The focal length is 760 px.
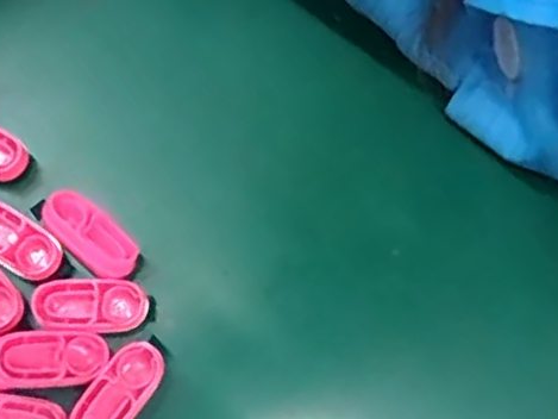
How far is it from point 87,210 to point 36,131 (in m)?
0.073

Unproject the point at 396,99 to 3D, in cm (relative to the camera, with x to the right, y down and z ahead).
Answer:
(4.6, -4.3, 30.0)

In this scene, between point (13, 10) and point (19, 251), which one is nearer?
point (19, 251)

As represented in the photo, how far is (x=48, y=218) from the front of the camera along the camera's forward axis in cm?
23.3

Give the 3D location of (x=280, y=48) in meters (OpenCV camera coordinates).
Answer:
(0.000, -0.064, 0.301)

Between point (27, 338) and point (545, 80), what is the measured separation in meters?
0.171

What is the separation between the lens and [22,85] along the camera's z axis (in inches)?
11.43

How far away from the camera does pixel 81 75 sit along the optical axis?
0.297m

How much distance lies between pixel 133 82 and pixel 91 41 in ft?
0.076

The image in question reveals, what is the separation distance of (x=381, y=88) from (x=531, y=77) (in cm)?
7.5

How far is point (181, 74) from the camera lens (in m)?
0.305

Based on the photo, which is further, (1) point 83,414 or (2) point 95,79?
(2) point 95,79

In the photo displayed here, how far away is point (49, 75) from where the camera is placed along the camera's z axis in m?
0.293

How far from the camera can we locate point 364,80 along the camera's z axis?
0.989ft

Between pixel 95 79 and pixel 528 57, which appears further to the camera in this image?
pixel 95 79

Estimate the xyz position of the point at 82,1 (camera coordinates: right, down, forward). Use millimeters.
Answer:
(-75, -79, 287)

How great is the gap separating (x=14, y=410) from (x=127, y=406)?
33 millimetres

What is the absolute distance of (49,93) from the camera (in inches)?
11.61

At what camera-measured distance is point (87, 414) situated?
0.220 metres

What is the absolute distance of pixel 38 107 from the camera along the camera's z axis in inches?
11.59
